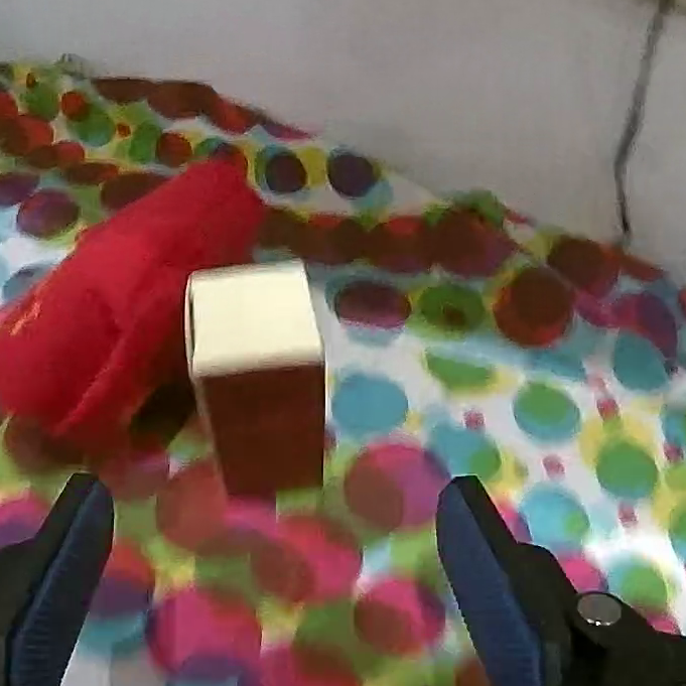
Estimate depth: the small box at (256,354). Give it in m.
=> 0.130 metres.
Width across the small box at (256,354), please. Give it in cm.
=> 2.8 centimetres.
